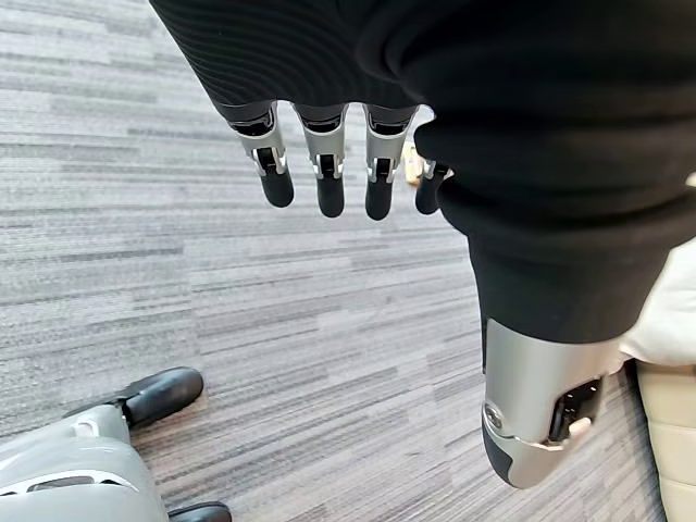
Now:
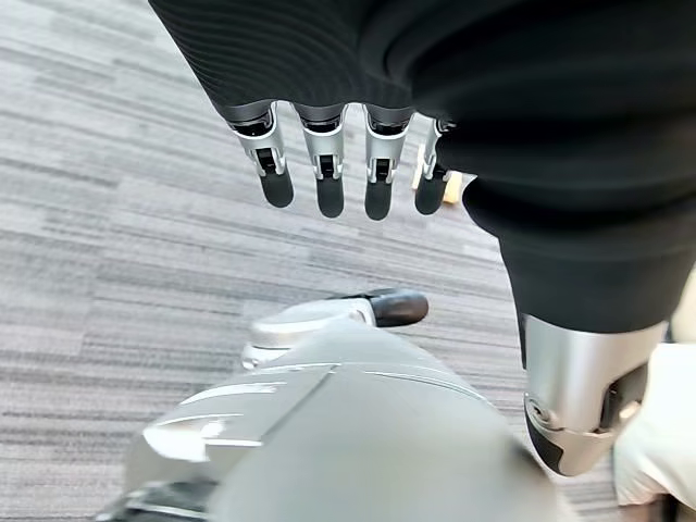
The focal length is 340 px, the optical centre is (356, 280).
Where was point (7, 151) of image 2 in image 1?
[68, 247]
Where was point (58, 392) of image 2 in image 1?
[203, 444]
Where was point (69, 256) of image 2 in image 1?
[166, 326]
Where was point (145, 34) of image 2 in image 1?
[146, 96]
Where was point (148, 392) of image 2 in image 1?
[272, 416]
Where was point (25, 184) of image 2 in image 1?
[100, 273]
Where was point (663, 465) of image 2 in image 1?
[631, 342]
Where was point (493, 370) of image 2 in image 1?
hidden
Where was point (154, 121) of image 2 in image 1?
[189, 180]
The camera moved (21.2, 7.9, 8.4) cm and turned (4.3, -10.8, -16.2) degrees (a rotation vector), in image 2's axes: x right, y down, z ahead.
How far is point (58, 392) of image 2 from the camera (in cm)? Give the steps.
In image 1: (203, 444)
Lens distortion: small
With the camera's turn undone = (203, 444) rotated by (-4.3, 10.8, 16.2) degrees = (230, 423)
Shift in x = 230 - 58 = 172 px
Pixels from centre = 230 - 356 = -126 px
Depth = (focal length × move right - pixels from centre × move ahead) / shift = (340 × 21.2 - (-126) × 8.4) / 172 = (7208 - (-1058.4)) / 172 = 8266.4 / 172 = 48.1 cm
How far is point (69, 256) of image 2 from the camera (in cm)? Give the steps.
In image 1: (166, 326)
Lens distortion: small
With the camera's turn undone = (166, 326) rotated by (-4.3, 10.8, 16.2) degrees = (233, 305)
Shift in x = 233 - 69 = 164 px
Pixels from centre = 233 - 356 = -123 px
Depth = (focal length × move right - pixels from centre × move ahead) / shift = (340 × 21.2 - (-123) × 8.4) / 164 = (7208 - (-1033.2)) / 164 = 8241.2 / 164 = 50.3 cm
